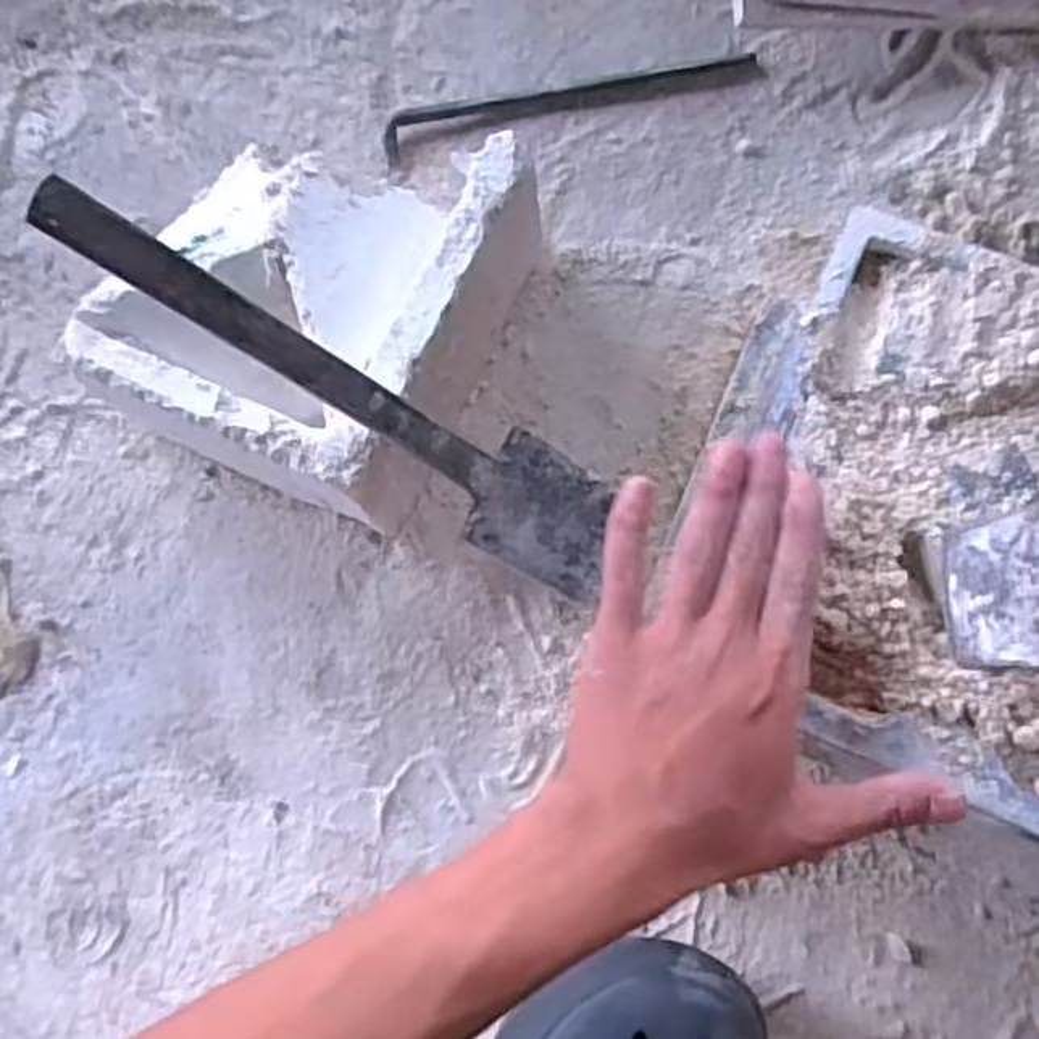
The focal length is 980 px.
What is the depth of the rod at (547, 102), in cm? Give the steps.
Opposite edges: (385, 154), (755, 53)
True size ~ 23.3 cm
Size in the image = sqrt((755 - 385)**2 + (154 - 53)**2) = 384 px
Depth = focal length * true size / size in the image = 980 * 23.3 / 384 = 59.5 cm
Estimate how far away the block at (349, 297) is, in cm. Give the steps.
Opposite edges: (506, 131), (315, 506)
True size ~ 22.6 cm
Size in the image = sqrt((506 - 315)**2 + (506 - 131)**2) = 421 px
Depth = focal length * true size / size in the image = 980 * 22.6 / 421 = 52.6 cm
